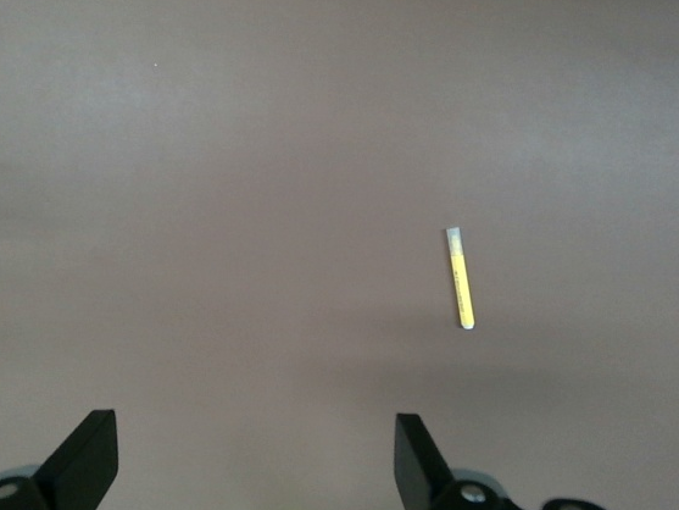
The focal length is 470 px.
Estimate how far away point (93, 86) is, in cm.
56.3
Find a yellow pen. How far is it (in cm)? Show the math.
Pixel: (455, 238)
Opposite edges: (452, 228), (468, 328)
Span in the image = sqrt((468 - 452)^2 + (328 - 228)^2) = 101 px
Real span: about 13.1 cm
Depth = focal length * real span / span in the image = 470 * 13.1 / 101 = 61.0 cm
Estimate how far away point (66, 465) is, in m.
0.117
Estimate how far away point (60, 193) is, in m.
0.580
